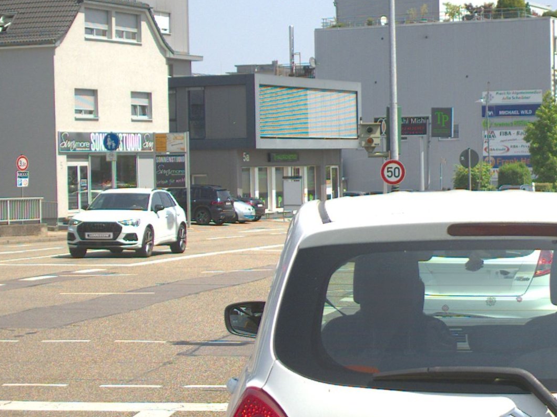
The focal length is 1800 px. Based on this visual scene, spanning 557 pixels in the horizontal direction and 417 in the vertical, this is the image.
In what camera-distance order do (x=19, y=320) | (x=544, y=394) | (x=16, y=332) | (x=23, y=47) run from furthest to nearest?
(x=23, y=47) > (x=19, y=320) > (x=16, y=332) > (x=544, y=394)

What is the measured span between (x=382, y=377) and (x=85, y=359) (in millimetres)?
12051

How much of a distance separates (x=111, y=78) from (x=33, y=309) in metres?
56.5

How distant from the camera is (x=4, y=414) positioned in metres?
12.5

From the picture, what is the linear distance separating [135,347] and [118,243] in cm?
2351

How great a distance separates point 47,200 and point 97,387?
48.9 m

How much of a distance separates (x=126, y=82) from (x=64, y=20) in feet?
14.3

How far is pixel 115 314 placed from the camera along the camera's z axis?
871 inches

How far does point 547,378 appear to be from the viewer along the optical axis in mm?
4749

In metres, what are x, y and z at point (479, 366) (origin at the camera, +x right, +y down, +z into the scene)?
(0.53, 0.41, 4.71)

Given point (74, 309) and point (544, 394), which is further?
point (74, 309)

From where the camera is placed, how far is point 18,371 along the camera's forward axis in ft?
51.0

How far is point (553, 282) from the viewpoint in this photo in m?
4.54

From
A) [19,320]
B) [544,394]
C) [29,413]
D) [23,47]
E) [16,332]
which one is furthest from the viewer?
[23,47]

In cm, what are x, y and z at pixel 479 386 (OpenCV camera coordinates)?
(54, 47, 478)

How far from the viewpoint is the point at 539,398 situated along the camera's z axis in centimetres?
447

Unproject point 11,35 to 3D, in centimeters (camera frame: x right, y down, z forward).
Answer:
(-1137, -734, 7732)

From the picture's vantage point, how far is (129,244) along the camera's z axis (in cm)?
4115

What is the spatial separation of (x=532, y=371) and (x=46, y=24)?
241 ft

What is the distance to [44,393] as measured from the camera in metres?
13.7

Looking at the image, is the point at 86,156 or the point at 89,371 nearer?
the point at 89,371

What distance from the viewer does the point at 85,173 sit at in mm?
76691

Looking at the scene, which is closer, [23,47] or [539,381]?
[539,381]
